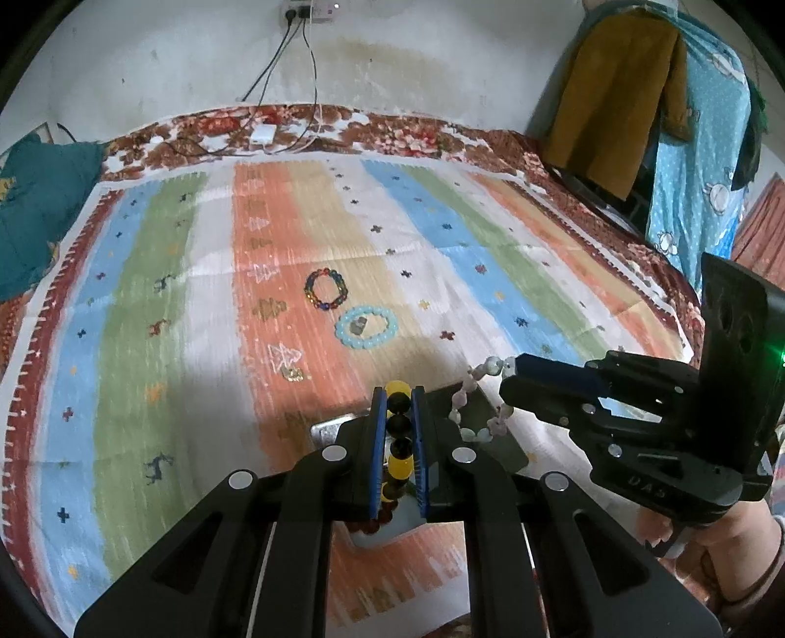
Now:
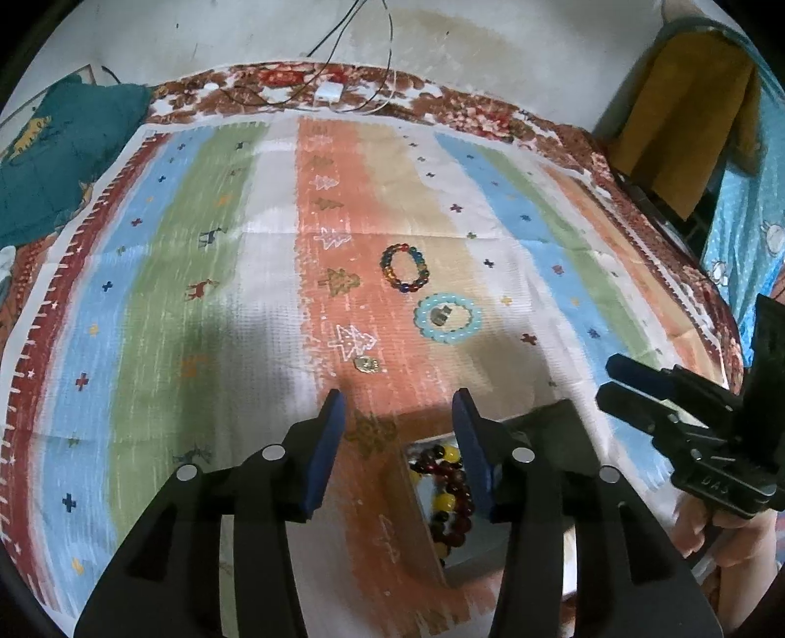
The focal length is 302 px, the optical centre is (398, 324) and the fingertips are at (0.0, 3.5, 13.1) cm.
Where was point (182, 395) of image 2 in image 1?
[149, 416]
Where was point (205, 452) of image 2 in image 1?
[169, 460]
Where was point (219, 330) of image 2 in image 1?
[174, 359]
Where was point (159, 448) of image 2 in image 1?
[133, 463]
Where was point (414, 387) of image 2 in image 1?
[336, 389]
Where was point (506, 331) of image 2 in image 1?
[424, 331]
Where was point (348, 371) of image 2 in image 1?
[278, 380]
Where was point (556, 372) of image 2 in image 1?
[476, 361]
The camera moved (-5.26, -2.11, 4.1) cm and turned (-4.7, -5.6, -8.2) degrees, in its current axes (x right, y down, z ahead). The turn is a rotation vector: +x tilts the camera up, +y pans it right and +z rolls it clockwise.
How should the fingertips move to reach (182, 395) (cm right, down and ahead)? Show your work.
Match in image 1: (149, 416)
Lens distortion: too large to triangulate
Estimated depth ≈ 18.9 cm
Right of the camera ≈ -17.0 cm
Down from the camera ≈ 5.6 cm
From the fingertips = (right, down, depth) − fingertips = (-17.0, 5.6, 18.9) − (0.0, 3.5, 13.1) = (-17.0, 2.1, 5.8) cm
Would the fingertips close on that exact spot? no
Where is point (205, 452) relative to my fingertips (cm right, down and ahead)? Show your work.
Match in image 1: (169, 460)
Lens distortion: too large to triangulate
Estimated depth ≈ 17.0 cm
Right of the camera ≈ -13.8 cm
Down from the camera ≈ 9.2 cm
From the fingertips = (right, down, depth) − fingertips = (-13.8, 9.2, 17.0) − (0.0, 3.5, 13.1) = (-13.8, 5.7, 3.9) cm
Would the fingertips close on that exact spot? no
